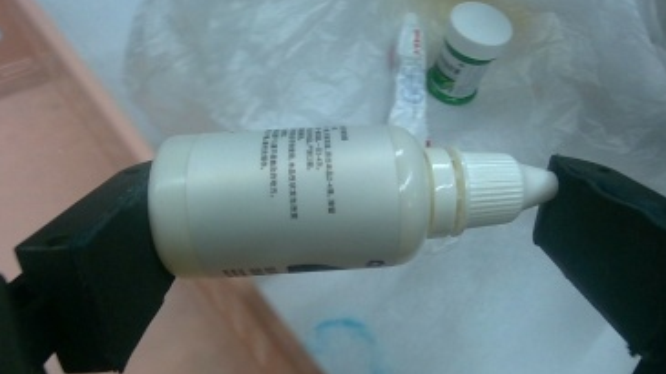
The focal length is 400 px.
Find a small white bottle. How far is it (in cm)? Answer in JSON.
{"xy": [309, 197], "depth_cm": 6.7}
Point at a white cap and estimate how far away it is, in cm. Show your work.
Position in the image: (480, 28)
Edges: (450, 24), (510, 39)
Apparent span = sqrt((510 - 450)**2 + (39 - 24)**2) = 62 px
Real span ~ 3.8 cm
Distance from the camera = focal length * real span / apparent span = 400 * 3.8 / 62 = 24.5 cm
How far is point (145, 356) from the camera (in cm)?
17.8
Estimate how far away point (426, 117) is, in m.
0.268
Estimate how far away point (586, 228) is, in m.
0.071
